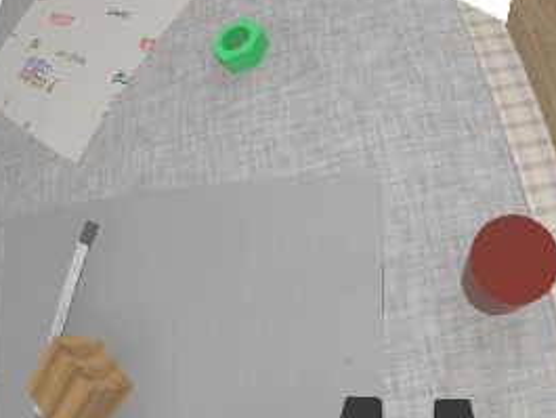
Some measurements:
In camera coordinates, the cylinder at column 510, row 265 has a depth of 12.3 cm.
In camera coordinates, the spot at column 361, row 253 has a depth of 18.6 cm.
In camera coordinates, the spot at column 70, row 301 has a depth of 23.1 cm.
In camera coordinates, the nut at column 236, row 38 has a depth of 24.4 cm.
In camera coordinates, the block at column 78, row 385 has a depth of 17.9 cm.
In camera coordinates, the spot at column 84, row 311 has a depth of 23.0 cm.
